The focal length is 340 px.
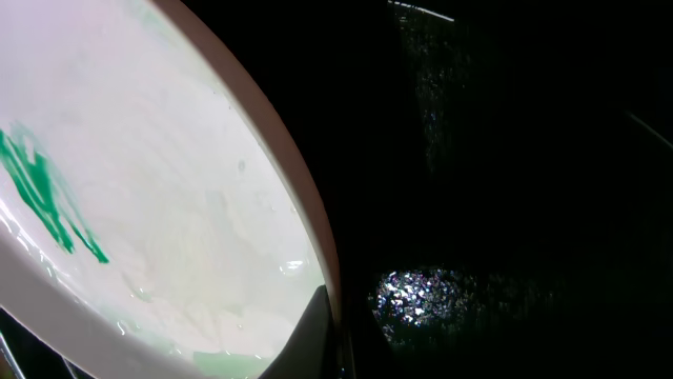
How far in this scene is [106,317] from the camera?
0.522 feet

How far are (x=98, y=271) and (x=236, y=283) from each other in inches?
3.18

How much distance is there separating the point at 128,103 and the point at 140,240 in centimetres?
5.6

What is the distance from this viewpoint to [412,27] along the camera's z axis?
0.250ft

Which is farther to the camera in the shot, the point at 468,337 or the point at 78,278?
the point at 78,278

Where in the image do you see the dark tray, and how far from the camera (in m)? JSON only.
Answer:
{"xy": [505, 158], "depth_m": 0.078}

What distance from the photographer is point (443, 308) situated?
3.91 inches

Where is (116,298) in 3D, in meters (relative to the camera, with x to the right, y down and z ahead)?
(-0.099, 0.050, 0.154)

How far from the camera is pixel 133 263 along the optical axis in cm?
13.9

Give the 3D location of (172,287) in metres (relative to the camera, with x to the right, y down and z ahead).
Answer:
(-0.063, 0.039, 0.134)

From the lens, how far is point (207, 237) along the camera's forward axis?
0.113 metres

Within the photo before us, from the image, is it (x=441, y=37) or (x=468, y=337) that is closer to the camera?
(x=441, y=37)

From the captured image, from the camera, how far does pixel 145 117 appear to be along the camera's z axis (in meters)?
0.099

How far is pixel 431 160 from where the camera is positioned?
0.085 m

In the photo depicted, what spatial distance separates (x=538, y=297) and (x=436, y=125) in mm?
51

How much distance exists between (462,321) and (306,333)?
0.052m

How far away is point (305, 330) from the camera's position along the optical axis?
7.0 centimetres

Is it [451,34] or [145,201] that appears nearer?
[451,34]
